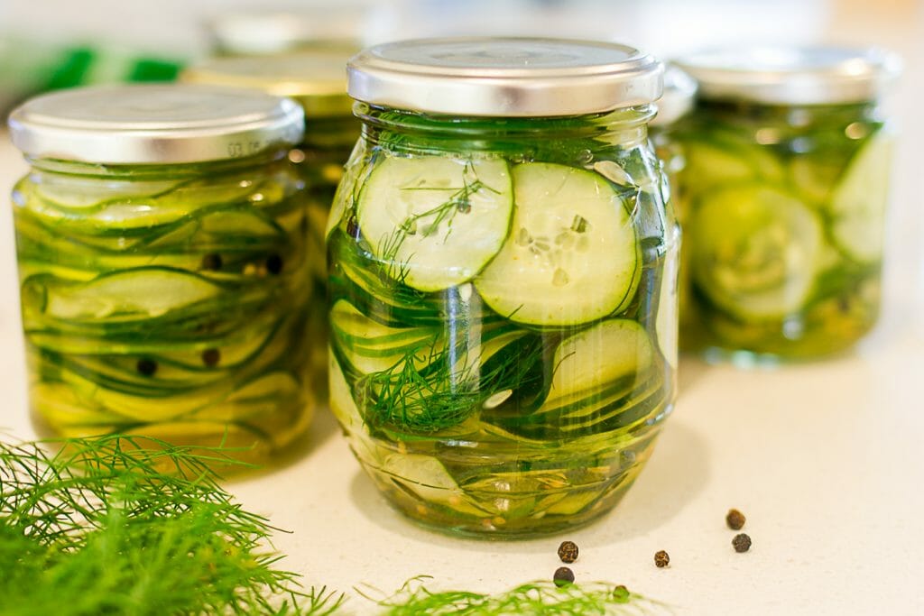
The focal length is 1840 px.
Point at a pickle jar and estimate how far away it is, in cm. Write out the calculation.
Position in the image: (501, 281)
Endpoints: (501, 537), (504, 41)
Apparent span = sqrt((504 - 501)^2 + (537 - 41)^2) = 496 px
Actual span: about 12.3 cm
Distance from the camera = focal length * actual span / apparent span = 1840 * 12.3 / 496 = 45.6 cm
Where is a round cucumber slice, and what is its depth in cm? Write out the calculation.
Position in the image: (564, 249)
Endpoints: (538, 323), (589, 171)
Apparent span = sqrt((589 - 538)^2 + (323 - 171)^2) = 160 px
Actual span: about 3.9 cm
Distance from the camera = focal length * actual span / apparent span = 1840 * 3.9 / 160 = 44.9 cm
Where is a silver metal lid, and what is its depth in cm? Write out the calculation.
Position in the image: (505, 76)
Endpoints: (350, 76), (660, 78)
Apparent span = sqrt((660 - 350)^2 + (78 - 76)^2) = 310 px
Actual span: about 7.6 cm
Distance from the camera = focal length * actual span / apparent span = 1840 * 7.6 / 310 = 45.1 cm
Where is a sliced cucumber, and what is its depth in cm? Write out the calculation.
Position in the image: (128, 293)
Endpoints: (23, 285), (219, 287)
Apparent span = sqrt((219 - 23)^2 + (287 - 285)^2) = 196 px
Actual span: about 5.2 cm
Distance from the camera = focal length * actual span / apparent span = 1840 * 5.2 / 196 = 48.8 cm
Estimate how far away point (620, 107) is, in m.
0.450
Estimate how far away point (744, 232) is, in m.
0.600
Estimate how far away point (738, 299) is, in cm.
60.9
